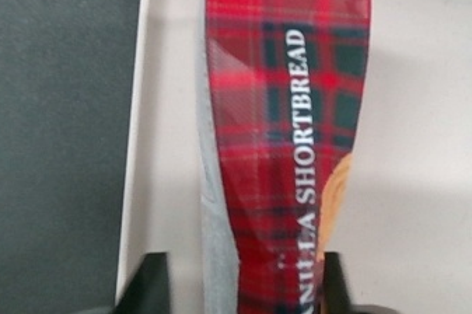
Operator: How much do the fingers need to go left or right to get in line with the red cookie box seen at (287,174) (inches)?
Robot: Right 0.6 inches.
